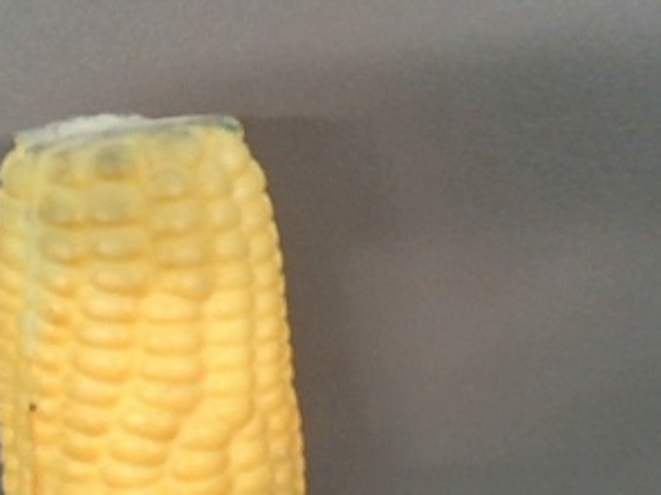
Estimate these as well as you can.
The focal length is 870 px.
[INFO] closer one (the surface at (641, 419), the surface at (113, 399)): the surface at (113, 399)
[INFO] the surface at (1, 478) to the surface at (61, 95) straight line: 3.0 inches
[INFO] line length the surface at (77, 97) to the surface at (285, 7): 1.5 inches
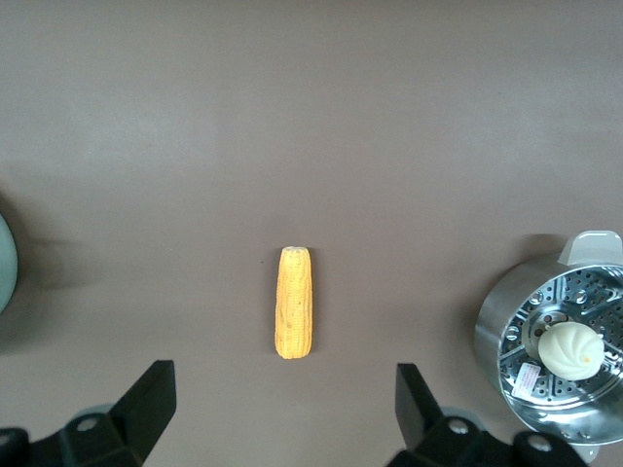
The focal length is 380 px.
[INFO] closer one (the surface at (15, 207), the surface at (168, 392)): the surface at (168, 392)
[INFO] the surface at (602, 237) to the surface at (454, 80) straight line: 10.6 inches
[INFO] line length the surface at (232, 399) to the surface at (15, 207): 16.7 inches
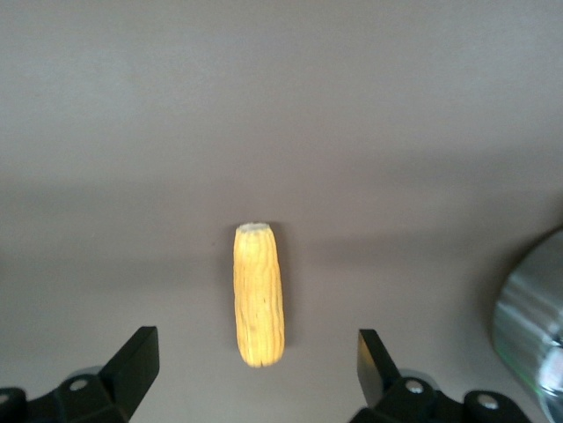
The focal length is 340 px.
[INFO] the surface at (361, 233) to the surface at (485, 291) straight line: 6.3 inches
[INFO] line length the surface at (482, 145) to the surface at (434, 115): 2.3 inches
